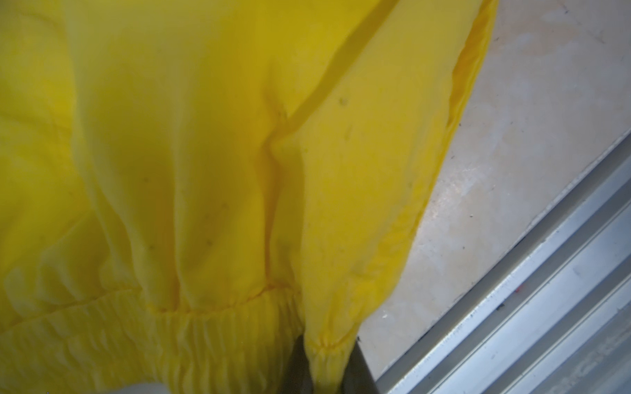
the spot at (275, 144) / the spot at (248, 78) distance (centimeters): 2.5
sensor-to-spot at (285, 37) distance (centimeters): 9.1
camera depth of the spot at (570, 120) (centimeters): 11.9
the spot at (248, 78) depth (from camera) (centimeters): 9.0
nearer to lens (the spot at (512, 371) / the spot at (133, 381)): spot at (133, 381)
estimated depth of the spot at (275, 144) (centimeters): 9.1
